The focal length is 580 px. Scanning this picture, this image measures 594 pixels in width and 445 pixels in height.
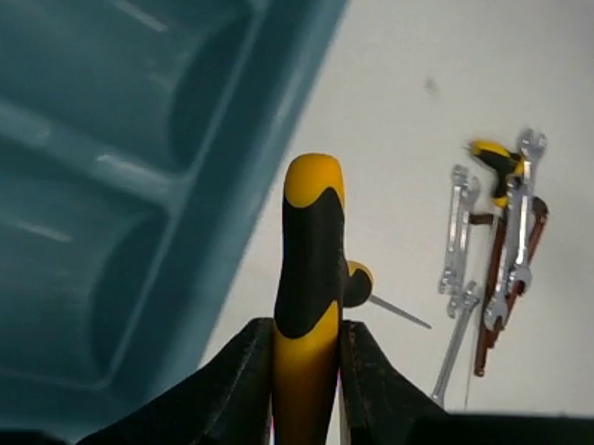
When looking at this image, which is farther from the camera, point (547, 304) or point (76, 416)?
point (547, 304)

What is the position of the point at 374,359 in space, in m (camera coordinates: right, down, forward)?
(0.015, 0.027, 0.110)

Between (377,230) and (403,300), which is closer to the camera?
(377,230)

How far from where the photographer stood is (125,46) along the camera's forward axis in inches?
12.76

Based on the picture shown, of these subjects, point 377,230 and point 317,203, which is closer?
point 317,203

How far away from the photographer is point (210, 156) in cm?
31.0

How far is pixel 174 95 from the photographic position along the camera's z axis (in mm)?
344

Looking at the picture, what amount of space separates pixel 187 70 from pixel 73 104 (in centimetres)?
6.7

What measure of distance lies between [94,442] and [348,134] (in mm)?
387

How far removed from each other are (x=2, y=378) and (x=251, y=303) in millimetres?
178

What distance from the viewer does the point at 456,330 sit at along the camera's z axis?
1.836 ft

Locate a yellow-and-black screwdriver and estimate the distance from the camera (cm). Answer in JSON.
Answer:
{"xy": [306, 301], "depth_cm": 12.4}

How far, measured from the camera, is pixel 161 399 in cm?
9.1

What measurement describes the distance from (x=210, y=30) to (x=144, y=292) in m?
0.151

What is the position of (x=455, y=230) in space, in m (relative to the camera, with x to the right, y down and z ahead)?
(0.146, 0.008, 0.531)

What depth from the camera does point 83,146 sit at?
27.3 centimetres

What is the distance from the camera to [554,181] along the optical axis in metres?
0.615

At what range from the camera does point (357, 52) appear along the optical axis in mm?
431
